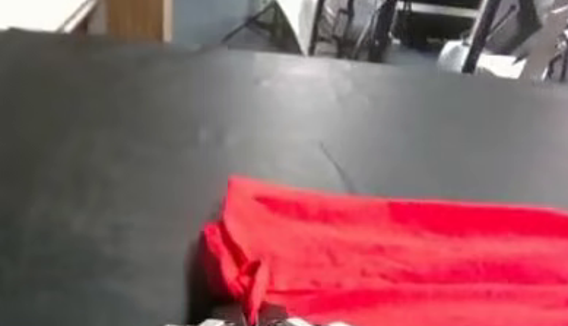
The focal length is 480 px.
Prompt: Am I right that pixel (216, 5) is closer to the camera than pixel (165, 217), or not?
Response: No

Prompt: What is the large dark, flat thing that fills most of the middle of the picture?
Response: A tabletop or similar work surface

Prompt: I want the depth gap: how far behind the red T-shirt near (447, 293) is pixel (402, 54)? A rough figure will do. Use a full sentence.
Response: Depth-wise, pixel (402, 54) exceeds the red T-shirt near (447, 293) by 329 centimetres.

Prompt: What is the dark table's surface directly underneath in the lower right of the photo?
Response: A red cloth

Prompt: Are the camera and pixel (524, 253) more than 20 centimetres apart?
Response: Yes

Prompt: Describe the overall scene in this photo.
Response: A piece of red fabric lies on a dark, flat surface, with its left end bunched up near the bottom of the view. Parts of a gripper show at the bottom edge. Behind the surface is a cluttered, brightly lit background with dark frames or stands and a wooden piece at the upper left.

